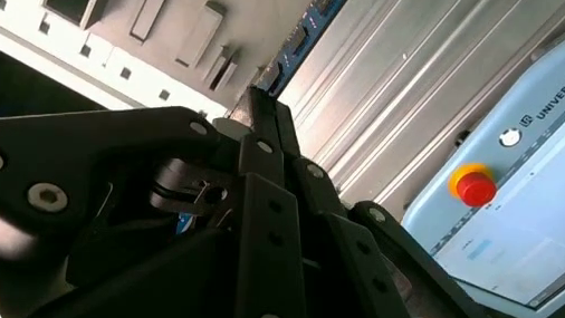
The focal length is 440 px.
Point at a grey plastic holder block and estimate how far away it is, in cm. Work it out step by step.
Location: (209, 20)
Endpoints: (184, 66), (215, 10)
Size in the image = sqrt((215 - 184)^2 + (66 - 10)^2) = 64 px
True size ≈ 5.4 cm
Depth = focal length * true size / size in the image = 440 * 5.4 / 64 = 37.1 cm
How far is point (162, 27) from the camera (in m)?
0.369
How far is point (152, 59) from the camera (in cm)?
38.5
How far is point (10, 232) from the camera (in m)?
0.068
